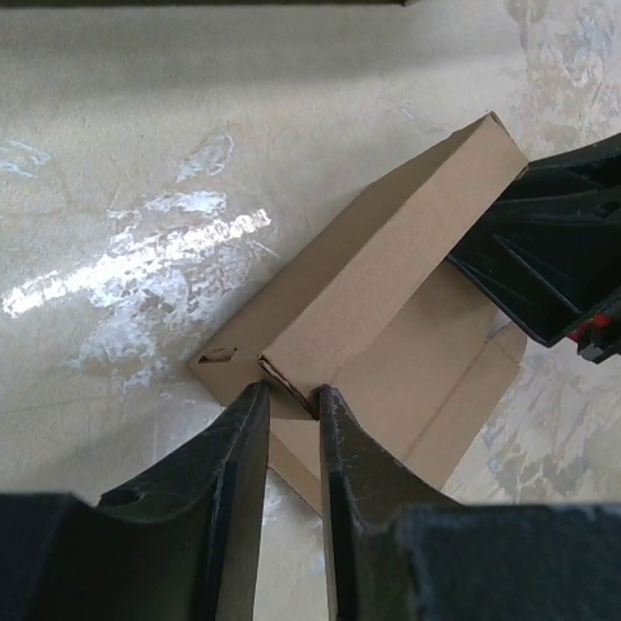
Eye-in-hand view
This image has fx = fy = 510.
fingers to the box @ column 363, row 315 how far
About 31 mm.
